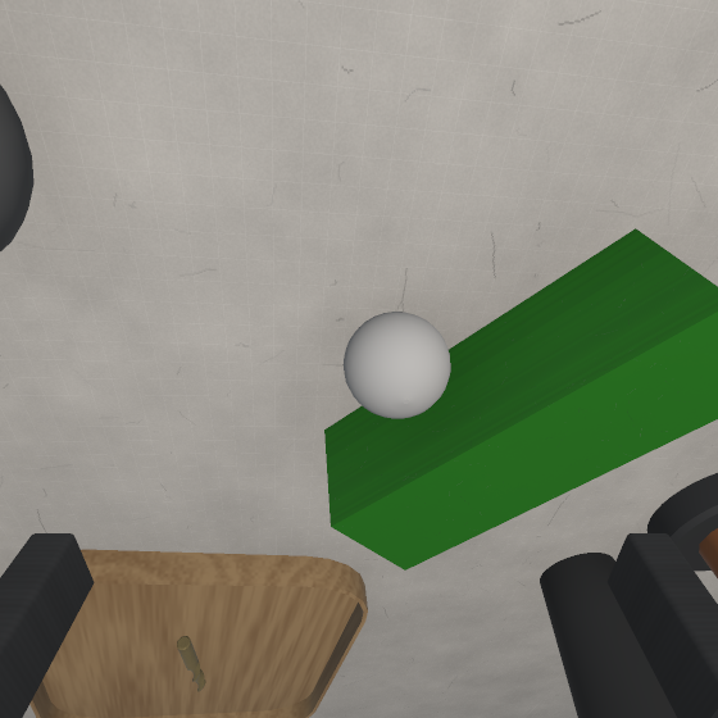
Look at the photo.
1. The tray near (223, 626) sits on which side of the fingers, left or right?
In this image, the tray sits on the gripper's left.
2. By how much should the gripper move forward to bring its tips level with the ball near (396, 364) (mm)?
Looking down the gripper's axis, the fingertips are behind the ball near (396, 364) by 71 millimeters.
3. If the gripper moves 200 millimeters in the direction it points, is it still short of the cup, or not? (Y/N)
N
4. How far away along the pointing direction is the drill bit from the gripper fingertips (mm)?
Looking down the gripper's axis, the fingertips are behind the drill bit by 125 millimeters.
5. Which way and how far, on each of its three axes, should the hand travel to reach pixel (226, 332) (mm)?
To bring the fingertips to pixel (226, 332), the gripper must move 50 millimeters to the left, 2 millimeters up and 101 millimeters forward.
6. how far the block from gripper fingers
[mm]
From the fingertips, the distance to the block comes to 88 millimeters.
